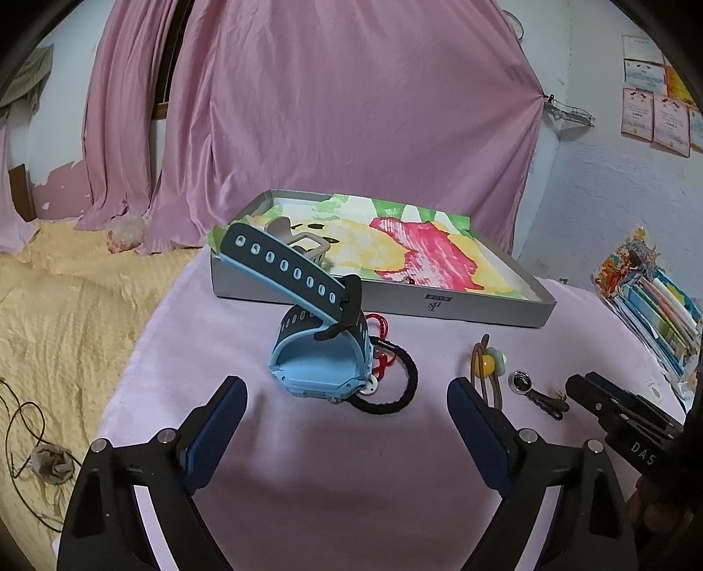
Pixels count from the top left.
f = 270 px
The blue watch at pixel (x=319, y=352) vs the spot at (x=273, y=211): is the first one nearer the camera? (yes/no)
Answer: yes
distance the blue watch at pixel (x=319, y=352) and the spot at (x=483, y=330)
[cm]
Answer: 16.5
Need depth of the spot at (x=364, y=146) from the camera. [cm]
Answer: 87.3
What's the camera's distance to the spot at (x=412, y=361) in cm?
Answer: 17.2
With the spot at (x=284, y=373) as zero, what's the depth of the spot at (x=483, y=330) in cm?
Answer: 8.8
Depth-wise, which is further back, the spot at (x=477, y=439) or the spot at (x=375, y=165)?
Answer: spot at (x=375, y=165)
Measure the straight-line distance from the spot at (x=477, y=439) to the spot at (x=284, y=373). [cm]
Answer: 10.2
